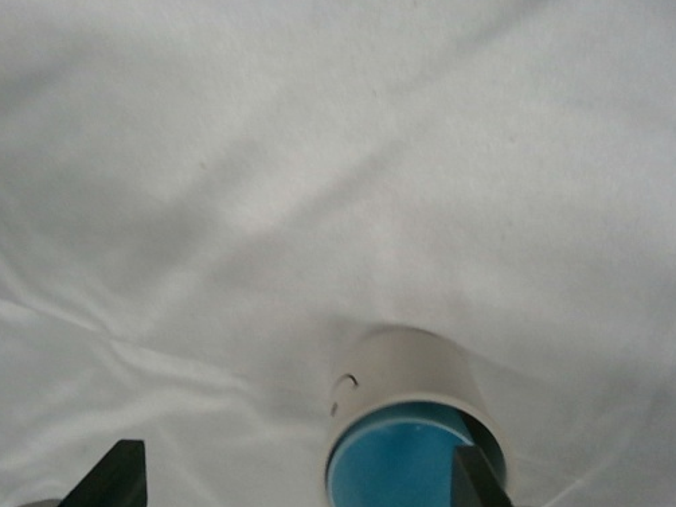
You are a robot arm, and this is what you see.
Judging by depth only, is the spot at pixel <417, 424> nearer to the viewer than the spot at pixel <243, 213>? Yes or no? yes
Is the separation between the spot at pixel <200, 252> and the camera under 430 mm? Yes or no? yes
closer to camera: the spot at pixel <46, 77> or the spot at pixel <125, 392>? Tell me briefly. Closer: the spot at pixel <46, 77>
Let me know the depth of the spot at pixel <195, 492>. Use mm. Answer in a sentence. It's roughly 351 mm from the lens.
